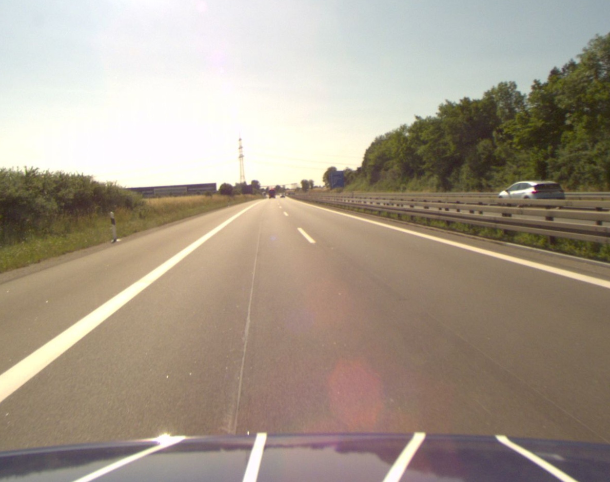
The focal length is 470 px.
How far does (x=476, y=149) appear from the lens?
5697 centimetres

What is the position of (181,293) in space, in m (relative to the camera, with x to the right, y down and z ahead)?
(-2.17, 0.88, 7.95)

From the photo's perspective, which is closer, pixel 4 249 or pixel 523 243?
pixel 523 243

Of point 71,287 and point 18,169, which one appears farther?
point 18,169

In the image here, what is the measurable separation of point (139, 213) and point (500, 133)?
139 ft

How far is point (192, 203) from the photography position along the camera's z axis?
5026cm

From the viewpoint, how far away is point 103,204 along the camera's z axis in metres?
26.8

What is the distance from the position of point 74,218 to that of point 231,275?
52.4 feet

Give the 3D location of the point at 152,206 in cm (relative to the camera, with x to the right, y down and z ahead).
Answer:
(-1215, -270, 3554)

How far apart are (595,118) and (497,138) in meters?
19.4

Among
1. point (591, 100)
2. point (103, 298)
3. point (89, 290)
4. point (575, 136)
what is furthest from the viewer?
point (575, 136)

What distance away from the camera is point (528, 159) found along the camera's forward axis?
47.4 meters

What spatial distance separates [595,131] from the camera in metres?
35.4

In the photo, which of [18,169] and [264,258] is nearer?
[264,258]

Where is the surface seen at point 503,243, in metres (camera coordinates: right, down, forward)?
(5.04, 0.00, 12.73)

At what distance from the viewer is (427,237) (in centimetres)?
1546

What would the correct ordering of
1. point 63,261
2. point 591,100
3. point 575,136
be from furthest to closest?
1. point 575,136
2. point 591,100
3. point 63,261

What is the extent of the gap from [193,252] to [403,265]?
6.13 m

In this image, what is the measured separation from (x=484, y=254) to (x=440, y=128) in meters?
61.4

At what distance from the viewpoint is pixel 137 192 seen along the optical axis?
35.9 m

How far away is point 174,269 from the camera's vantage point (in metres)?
10.4

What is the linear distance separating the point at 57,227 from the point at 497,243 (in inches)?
638

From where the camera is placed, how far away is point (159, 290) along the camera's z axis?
8157 mm
